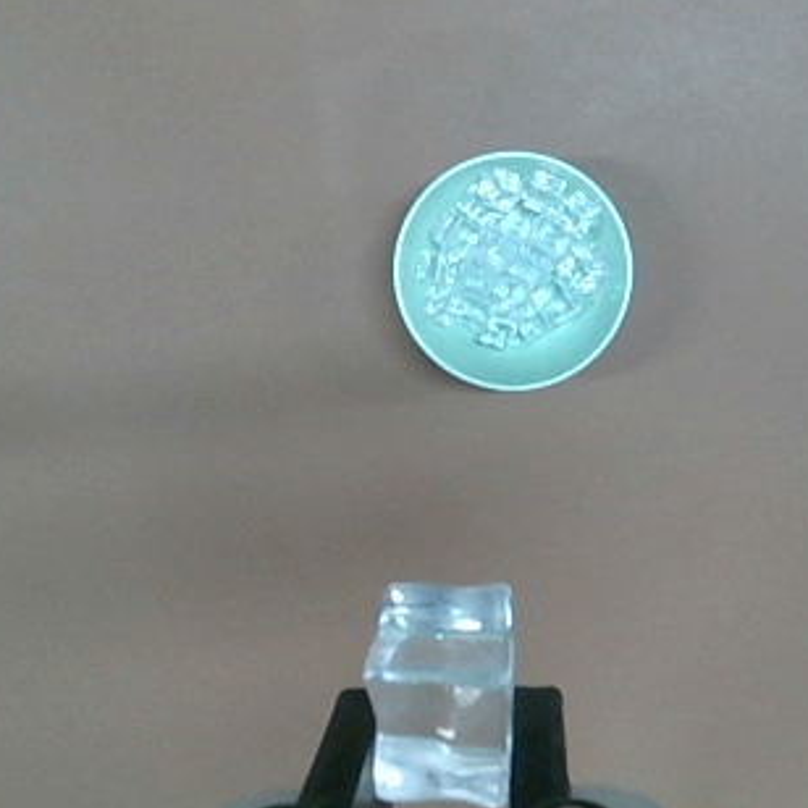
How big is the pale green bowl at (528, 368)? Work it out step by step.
Real span: about 13.6 cm
Opposite edges: (512, 153), (512, 389)
Apparent span = 389 - 153 = 236 px
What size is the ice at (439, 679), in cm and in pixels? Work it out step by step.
Real span: about 3.5 cm
Opposite edges: (436, 799), (442, 587)
Apparent span = sqrt((442 - 436)^2 + (799 - 587)^2) = 212 px
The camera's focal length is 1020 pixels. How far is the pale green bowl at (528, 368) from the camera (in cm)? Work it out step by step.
Depth = focal length * real span / apparent span = 1020 * 13.6 / 236 = 58.8 cm
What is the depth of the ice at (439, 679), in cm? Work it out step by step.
Depth = focal length * real span / apparent span = 1020 * 3.5 / 212 = 16.8 cm
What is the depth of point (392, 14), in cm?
59.7
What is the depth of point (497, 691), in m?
0.156
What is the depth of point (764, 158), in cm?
61.0
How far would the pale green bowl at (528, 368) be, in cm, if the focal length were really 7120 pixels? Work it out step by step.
Depth = focal length * real span / apparent span = 7120 * 13.6 / 236 = 410.3 cm
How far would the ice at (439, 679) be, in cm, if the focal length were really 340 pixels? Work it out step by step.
Depth = focal length * real span / apparent span = 340 * 3.5 / 212 = 5.6 cm
